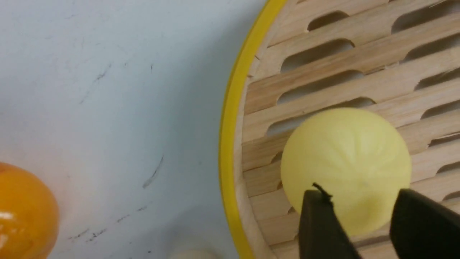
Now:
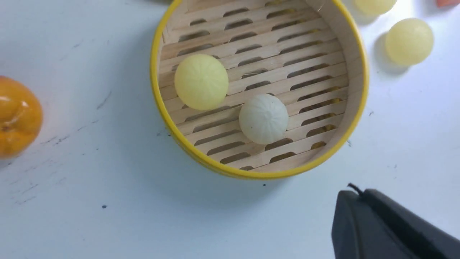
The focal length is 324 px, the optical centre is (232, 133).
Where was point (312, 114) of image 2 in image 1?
out of view
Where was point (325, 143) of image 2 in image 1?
out of view
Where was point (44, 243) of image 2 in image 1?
out of view
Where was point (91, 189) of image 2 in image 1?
out of view
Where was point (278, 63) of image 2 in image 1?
out of view
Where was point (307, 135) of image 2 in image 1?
out of view
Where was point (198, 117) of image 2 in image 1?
hidden
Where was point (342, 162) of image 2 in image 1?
out of view
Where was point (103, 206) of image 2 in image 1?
out of view
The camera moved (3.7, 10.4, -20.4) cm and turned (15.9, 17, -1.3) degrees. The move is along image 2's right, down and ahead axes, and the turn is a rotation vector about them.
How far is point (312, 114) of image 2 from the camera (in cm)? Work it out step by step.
In image 1: out of view, so can't triangulate
Depth by eye: about 36.3 cm
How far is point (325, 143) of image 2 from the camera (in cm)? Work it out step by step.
In image 1: out of view, so can't triangulate
Depth by eye: about 35.5 cm
